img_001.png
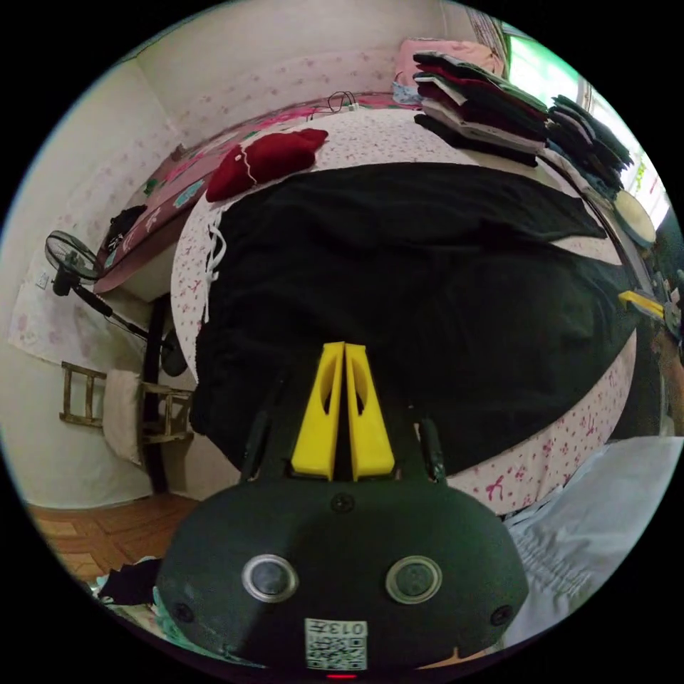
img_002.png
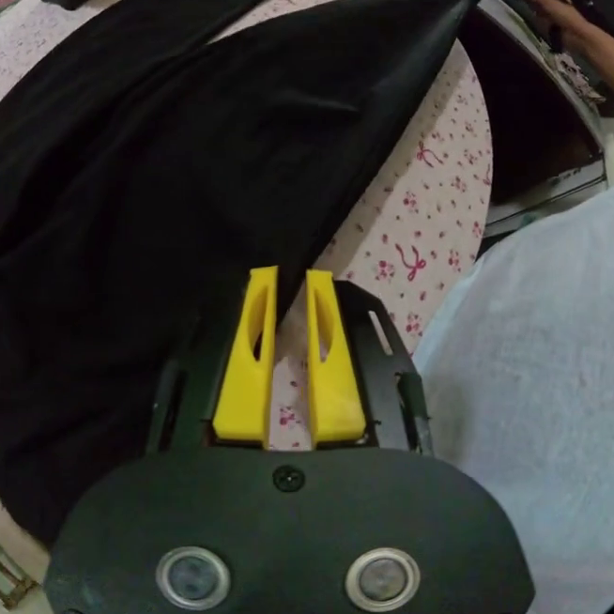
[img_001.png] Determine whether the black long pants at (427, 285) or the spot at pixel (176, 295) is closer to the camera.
The black long pants at (427, 285).

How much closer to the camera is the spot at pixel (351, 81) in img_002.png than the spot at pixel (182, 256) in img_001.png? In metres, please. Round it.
0.10 m.

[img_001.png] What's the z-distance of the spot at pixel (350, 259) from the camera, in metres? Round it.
Approx. 0.21 m.

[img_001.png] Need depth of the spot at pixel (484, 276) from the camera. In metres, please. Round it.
Approx. 0.19 m.

